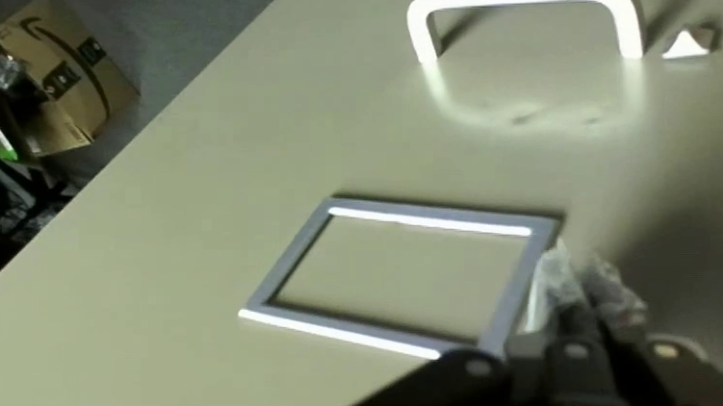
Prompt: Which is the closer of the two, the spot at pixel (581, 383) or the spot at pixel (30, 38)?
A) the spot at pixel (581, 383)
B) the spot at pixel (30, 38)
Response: A

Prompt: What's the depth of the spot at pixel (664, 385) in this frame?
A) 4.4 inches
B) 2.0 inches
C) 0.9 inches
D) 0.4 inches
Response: A

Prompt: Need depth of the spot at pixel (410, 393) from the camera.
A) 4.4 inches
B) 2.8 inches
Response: A

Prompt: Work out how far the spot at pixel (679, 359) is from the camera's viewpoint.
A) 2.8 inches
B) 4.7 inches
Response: B

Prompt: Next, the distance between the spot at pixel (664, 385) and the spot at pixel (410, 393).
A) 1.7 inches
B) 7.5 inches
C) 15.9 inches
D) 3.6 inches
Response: A

